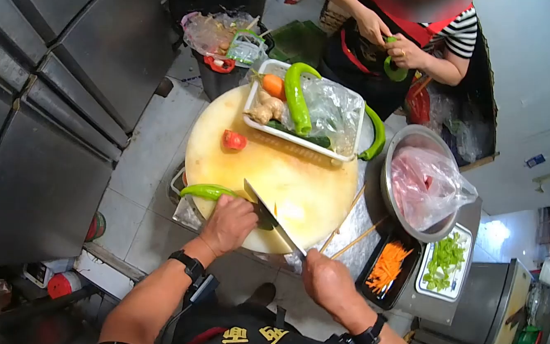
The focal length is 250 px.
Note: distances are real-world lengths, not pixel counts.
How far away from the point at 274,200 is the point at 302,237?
10.4 centimetres

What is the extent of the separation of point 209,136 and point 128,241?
103.9 cm

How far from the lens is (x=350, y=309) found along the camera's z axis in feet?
1.18

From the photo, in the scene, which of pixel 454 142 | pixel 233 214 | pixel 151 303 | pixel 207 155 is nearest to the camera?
pixel 151 303

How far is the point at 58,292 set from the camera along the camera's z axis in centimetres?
75.9

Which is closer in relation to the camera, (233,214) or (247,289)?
(233,214)

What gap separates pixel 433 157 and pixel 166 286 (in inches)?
26.93

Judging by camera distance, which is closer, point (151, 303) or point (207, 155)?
point (151, 303)

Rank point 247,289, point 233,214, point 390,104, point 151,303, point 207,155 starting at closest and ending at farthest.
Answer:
point 151,303 < point 233,214 < point 207,155 < point 390,104 < point 247,289

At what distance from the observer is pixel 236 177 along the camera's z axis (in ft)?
1.83

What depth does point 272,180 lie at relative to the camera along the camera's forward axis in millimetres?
574

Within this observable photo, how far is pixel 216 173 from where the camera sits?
550mm

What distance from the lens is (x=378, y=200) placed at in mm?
665

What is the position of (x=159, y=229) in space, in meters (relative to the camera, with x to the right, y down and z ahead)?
(-0.623, 0.307, 1.253)

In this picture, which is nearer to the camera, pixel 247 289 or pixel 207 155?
pixel 207 155

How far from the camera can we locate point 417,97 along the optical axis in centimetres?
169.3

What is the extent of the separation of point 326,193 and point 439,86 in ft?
6.86

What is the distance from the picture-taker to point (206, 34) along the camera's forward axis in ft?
3.27

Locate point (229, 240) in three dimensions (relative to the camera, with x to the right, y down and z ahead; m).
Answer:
(-0.084, 0.127, 0.455)

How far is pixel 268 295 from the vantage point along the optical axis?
1.21 m

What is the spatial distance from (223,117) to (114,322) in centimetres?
47.9

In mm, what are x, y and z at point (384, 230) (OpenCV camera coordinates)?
(293, 144, 611)

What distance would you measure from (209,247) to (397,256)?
19.44 inches
